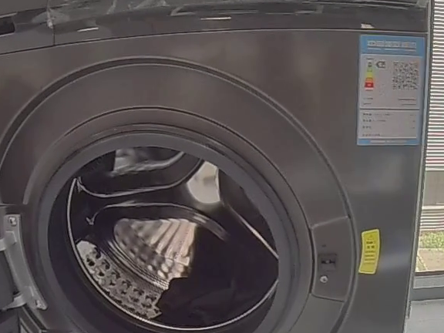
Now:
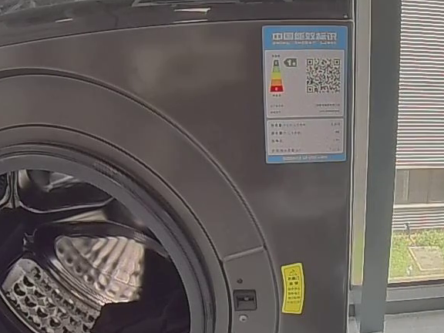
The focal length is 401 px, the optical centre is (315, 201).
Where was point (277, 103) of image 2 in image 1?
[368, 96]
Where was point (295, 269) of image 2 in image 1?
[373, 235]
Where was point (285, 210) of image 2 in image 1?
[369, 184]
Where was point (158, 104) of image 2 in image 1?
[270, 93]
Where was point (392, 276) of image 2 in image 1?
[418, 266]
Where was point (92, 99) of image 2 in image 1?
[211, 87]
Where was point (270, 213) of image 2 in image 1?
[357, 187]
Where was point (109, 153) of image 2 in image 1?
[222, 134]
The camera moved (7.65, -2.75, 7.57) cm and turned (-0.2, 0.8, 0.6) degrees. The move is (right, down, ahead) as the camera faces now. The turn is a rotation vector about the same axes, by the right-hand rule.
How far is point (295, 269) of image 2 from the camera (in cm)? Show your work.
In image 1: (373, 235)
Lens distortion: small
Without the rotation = (373, 235) rotated by (0.2, -0.8, -0.6) degrees = (368, 233)
Parallax in x = 368 − 295 = 73 px
Pixels from centre = 368 − 315 = 53 px
Depth = (focal length × move right − pixels from centre × move ahead) ÷ parallax = (401 × 7.65 − 53 × 7.57) ÷ 73 = (3067.65 − 401.21) ÷ 73 = 2666.44 ÷ 73 = 36.5 cm
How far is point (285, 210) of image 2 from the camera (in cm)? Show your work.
In image 1: (369, 184)
Lens distortion: small
Without the rotation = (369, 184) rotated by (0.2, -0.8, -0.6) degrees = (363, 182)
Parallax in x = 363 − 285 = 78 px
Pixels from centre = 363 − 315 = 48 px
Depth = (focal length × move right − pixels from centre × move ahead) ÷ parallax = (401 × 7.65 − 48 × 7.57) ÷ 78 = (3067.65 − 363.36) ÷ 78 = 2704.29 ÷ 78 = 34.7 cm
